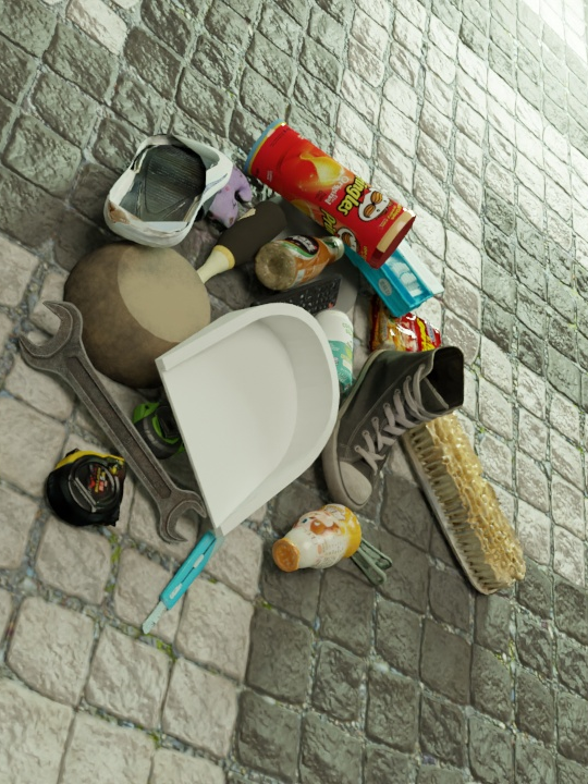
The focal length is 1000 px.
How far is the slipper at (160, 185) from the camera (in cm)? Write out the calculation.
Opposite edges: (198, 141), (130, 241)
Physical size across the view ≈ 13.5 cm
Apparent size = √((198 − 130)² + (241 − 141)²) = 121 px
Distance = focal length × physical size / apparent size = 1000 × 13.5 / 121 = 111.6 cm
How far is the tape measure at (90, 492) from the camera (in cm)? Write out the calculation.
Opposite edges: (44, 488), (123, 488)
Physical size across the view ≈ 7.4 cm
Apparent size = 123 − 44 = 79 px
Distance = focal length × physical size / apparent size = 1000 × 7.4 / 79 = 93.7 cm
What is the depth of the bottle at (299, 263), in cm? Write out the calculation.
Opposite edges: (255, 274), (342, 243)
Physical size across the view ≈ 11.6 cm
Apparent size = √((342 − 255)² + (274 − 243)²) = 92 px
Distance = focal length × physical size / apparent size = 1000 × 11.6 / 92 = 126.1 cm
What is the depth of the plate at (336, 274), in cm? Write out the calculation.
Opposite edges: (278, 198), (278, 302)
Physical size across the view ≈ 13.6 cm
Apparent size = 302 − 198 = 104 px
Distance = focal length × physical size / apparent size = 1000 × 13.6 / 104 = 130.8 cm
